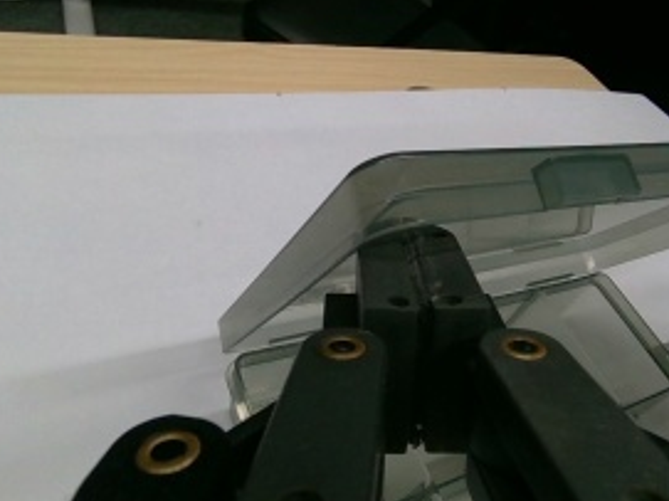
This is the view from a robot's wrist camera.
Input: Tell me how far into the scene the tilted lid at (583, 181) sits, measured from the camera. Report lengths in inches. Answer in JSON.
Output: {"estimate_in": 4}
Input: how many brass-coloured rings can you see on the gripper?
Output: There are three brass-coloured rings.
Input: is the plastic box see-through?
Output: Yes, the box is see-through.
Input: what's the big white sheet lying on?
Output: the light wood table
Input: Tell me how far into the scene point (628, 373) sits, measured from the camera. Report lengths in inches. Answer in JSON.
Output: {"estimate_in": 10}
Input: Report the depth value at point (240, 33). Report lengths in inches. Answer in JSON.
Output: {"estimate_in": 65}
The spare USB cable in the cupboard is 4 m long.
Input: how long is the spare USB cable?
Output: The spare USB cable is 4 m long.
